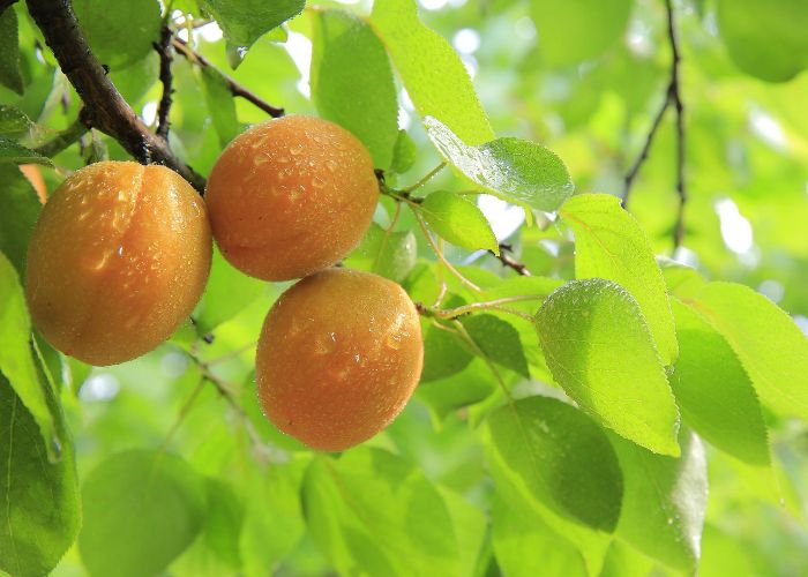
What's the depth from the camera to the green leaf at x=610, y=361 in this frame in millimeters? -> The camera sees the green leaf at x=610, y=361 at a depth of 318 mm.
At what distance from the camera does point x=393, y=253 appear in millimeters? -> The distance from the camera to point x=393, y=253 is 394 mm.
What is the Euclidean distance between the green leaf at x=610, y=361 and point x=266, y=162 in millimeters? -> A string stretched from the green leaf at x=610, y=361 to point x=266, y=162 would measure 103 mm.
